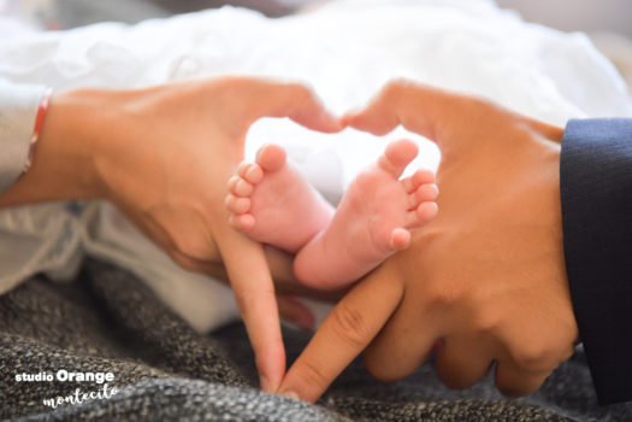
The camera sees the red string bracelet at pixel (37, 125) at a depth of 38.3 centimetres.
